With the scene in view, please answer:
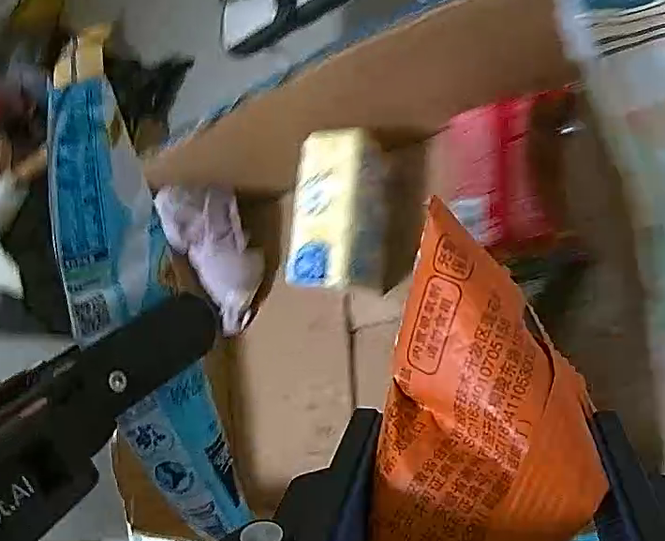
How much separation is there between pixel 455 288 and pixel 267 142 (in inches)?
11.40

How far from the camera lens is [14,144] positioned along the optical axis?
1756 mm

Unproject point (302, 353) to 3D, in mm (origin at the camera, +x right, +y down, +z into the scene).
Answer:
(-22, 56, 399)

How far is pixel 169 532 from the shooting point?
32.6cm

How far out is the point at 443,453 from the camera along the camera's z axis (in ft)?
0.30

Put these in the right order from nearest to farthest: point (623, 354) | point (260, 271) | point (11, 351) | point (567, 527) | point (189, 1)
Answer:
point (567, 527) < point (623, 354) < point (260, 271) < point (11, 351) < point (189, 1)

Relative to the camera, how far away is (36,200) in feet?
5.11

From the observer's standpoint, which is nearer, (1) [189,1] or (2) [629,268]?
(2) [629,268]

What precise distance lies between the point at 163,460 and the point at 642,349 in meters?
0.23

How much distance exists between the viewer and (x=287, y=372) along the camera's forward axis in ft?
1.33

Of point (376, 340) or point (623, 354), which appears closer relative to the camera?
point (623, 354)

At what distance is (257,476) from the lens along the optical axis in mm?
404

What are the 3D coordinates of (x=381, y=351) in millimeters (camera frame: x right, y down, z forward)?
(30, 50, 361)

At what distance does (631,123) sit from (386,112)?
0.474ft

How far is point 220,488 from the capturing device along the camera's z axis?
0.19m

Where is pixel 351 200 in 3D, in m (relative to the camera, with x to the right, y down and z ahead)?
(0.010, -0.039, 0.327)

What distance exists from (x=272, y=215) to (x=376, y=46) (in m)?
0.18

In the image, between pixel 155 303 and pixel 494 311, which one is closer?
pixel 494 311

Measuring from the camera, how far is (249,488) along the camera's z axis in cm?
40.7

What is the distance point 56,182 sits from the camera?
0.17 m

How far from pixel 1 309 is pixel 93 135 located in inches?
57.94

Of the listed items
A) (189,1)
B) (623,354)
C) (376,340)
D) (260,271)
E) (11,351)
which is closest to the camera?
(623,354)

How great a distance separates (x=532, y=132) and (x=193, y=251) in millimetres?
244
